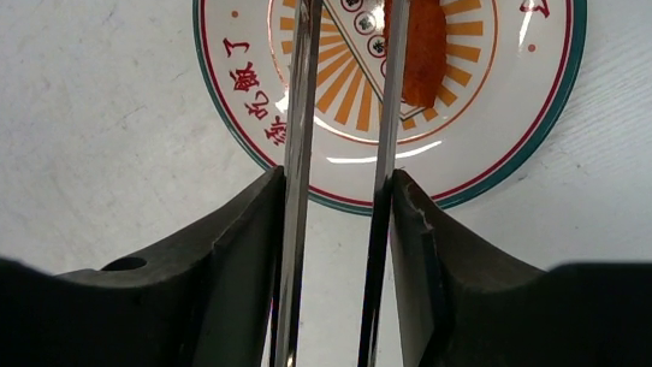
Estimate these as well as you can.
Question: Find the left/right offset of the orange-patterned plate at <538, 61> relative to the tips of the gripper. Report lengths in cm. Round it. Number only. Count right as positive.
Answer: 9

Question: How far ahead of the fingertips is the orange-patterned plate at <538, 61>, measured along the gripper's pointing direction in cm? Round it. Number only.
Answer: 9

